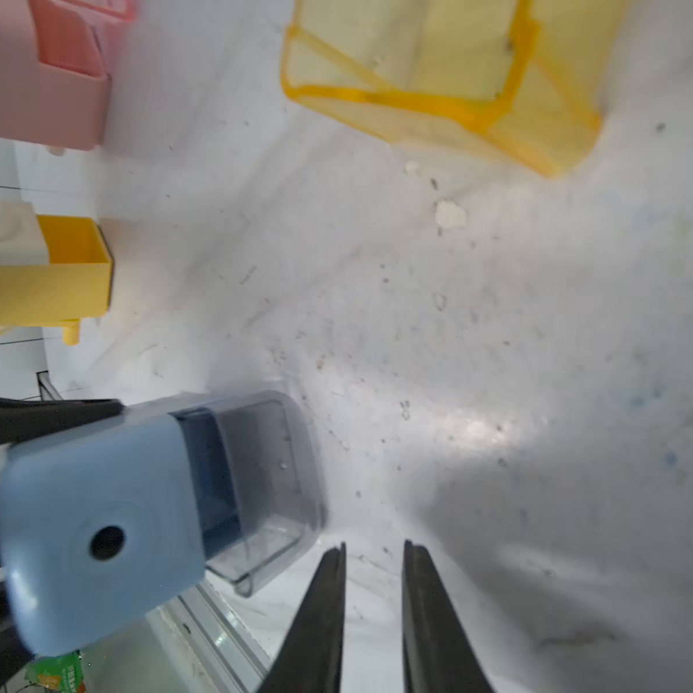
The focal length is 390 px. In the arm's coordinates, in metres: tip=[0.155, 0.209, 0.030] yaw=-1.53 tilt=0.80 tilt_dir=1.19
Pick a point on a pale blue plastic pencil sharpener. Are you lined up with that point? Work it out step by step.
Pale blue plastic pencil sharpener: pixel (94, 528)
Where the gripper would land if lowered vertically: (425, 530)
Error right in the image ≈ -0.068 m
Error up in the image ≈ 0.000 m
Image right, in the arm's axes = (cos(yaw), sin(yaw)) = (cos(-1.53), sin(-1.53)) = (0.041, -0.999)
Image up, in the arm's axes = (-sin(yaw), cos(yaw)) = (0.999, 0.041)
Move = error right × image right + error up × image up = -0.068 × (0.041, -0.999) + 0.000 × (0.999, 0.041) = (-0.003, 0.068) m
New position = tip + move = (0.155, 0.209) + (-0.003, 0.068) = (0.152, 0.277) m
Distance to move = √((-0.003)² + 0.068²) = 0.068 m
Lined up (within 0.02 m)? 0.068 ≥ 0.02, so no
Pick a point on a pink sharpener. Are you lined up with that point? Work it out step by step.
Pink sharpener: pixel (4, 66)
Where the gripper would land if lowered vertically: (425, 530)
Error right in the image ≈ -0.219 m
Error up in the image ≈ 0.160 m
Image right, in the arm's axes = (cos(yaw), sin(yaw)) = (cos(-1.53), sin(-1.53)) = (0.041, -0.999)
Image up, in the arm's axes = (-sin(yaw), cos(yaw)) = (0.999, 0.041)
Move = error right × image right + error up × image up = -0.219 × (0.041, -0.999) + 0.160 × (0.999, 0.041) = (0.151, 0.225) m
New position = tip + move = (0.155, 0.209) + (0.151, 0.225) = (0.306, 0.434) m
Distance to move = √(0.151² + 0.225²) = 0.271 m
Lined up (within 0.02 m)? 0.271 ≥ 0.02, so no
